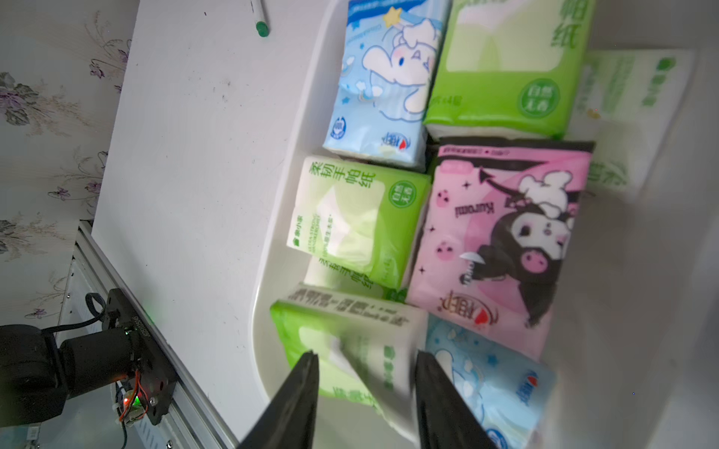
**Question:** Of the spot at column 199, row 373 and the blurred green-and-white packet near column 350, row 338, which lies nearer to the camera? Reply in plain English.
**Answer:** Of the spot at column 199, row 373 and the blurred green-and-white packet near column 350, row 338, the camera is closer to the blurred green-and-white packet near column 350, row 338.

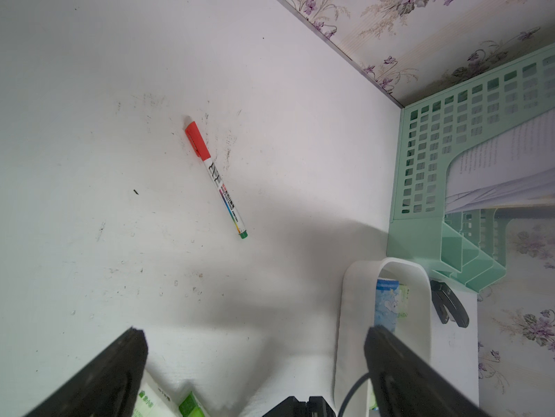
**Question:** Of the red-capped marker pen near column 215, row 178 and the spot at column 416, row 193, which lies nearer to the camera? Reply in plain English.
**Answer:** Of the red-capped marker pen near column 215, row 178 and the spot at column 416, row 193, the camera is closer to the red-capped marker pen near column 215, row 178.

